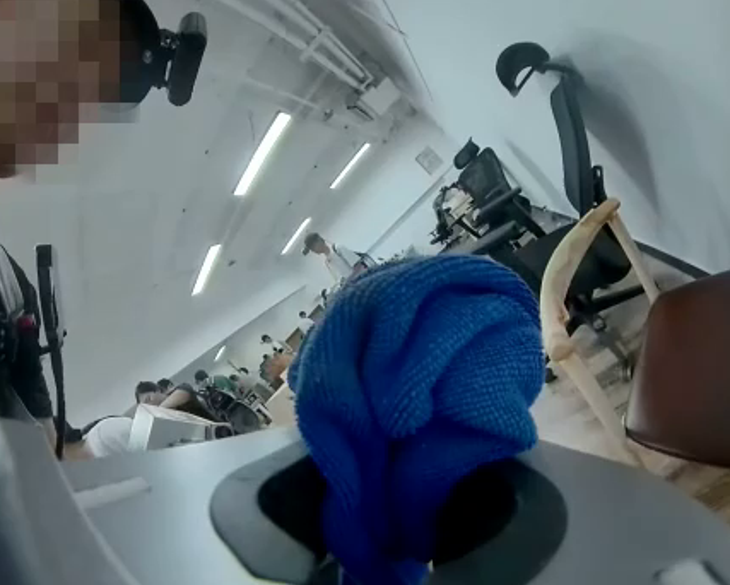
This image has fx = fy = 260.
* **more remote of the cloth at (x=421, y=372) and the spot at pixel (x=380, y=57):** the spot at pixel (x=380, y=57)
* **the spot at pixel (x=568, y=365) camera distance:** 28 cm
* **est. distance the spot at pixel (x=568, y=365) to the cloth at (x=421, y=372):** 34 cm
